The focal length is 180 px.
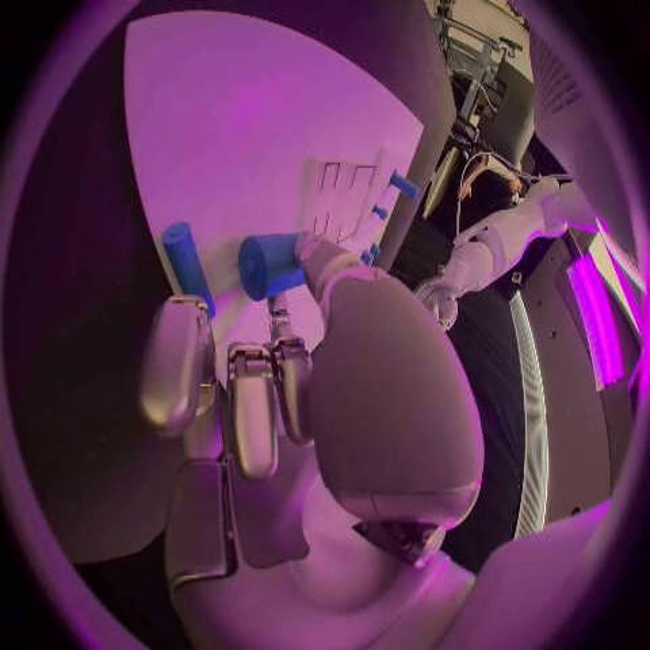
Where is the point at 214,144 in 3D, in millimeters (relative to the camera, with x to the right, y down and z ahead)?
(-50, -68, 61)

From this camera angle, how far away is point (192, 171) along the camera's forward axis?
0.061 metres

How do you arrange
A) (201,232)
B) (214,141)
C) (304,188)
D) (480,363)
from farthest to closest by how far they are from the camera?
(480,363)
(304,188)
(201,232)
(214,141)

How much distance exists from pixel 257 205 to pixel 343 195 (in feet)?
0.267

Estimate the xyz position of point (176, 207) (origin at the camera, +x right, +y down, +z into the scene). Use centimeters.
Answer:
(-6.9, -4.4, 6.4)

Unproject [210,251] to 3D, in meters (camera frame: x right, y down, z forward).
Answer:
(-0.066, -0.035, 0.094)

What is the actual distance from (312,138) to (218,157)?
0.068 metres

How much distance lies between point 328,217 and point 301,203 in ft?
0.096

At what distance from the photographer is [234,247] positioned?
0.353 feet

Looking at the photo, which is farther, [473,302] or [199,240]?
[473,302]

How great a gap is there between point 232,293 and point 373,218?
9.02 inches

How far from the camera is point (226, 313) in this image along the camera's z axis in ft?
0.439

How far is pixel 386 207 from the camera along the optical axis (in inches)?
11.35

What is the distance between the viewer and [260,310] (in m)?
0.170

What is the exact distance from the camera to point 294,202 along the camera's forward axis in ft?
0.419

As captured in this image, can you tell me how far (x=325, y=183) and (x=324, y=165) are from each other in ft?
0.045

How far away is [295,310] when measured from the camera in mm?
231

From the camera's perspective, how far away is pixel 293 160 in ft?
0.339

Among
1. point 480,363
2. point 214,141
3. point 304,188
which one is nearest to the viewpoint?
point 214,141

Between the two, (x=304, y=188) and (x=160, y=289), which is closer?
(x=160, y=289)

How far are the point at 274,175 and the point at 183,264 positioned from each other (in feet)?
0.231

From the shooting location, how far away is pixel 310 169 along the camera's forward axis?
120 mm
